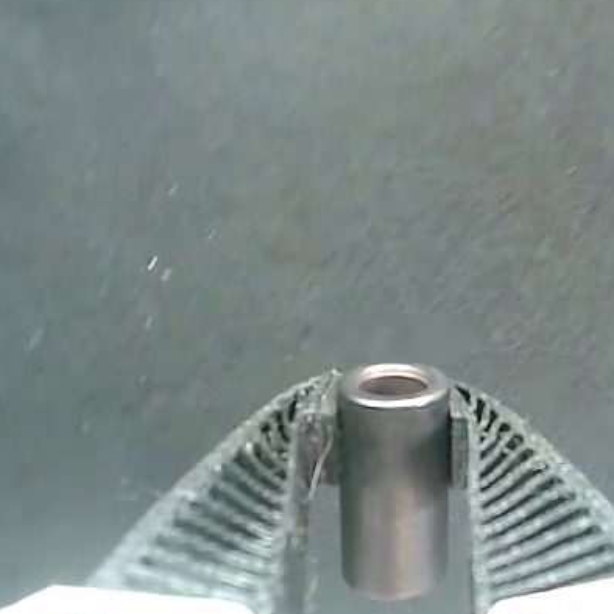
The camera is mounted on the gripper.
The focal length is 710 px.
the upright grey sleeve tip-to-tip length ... 41mm.
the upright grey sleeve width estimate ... 20mm.
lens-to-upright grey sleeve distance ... 120mm.
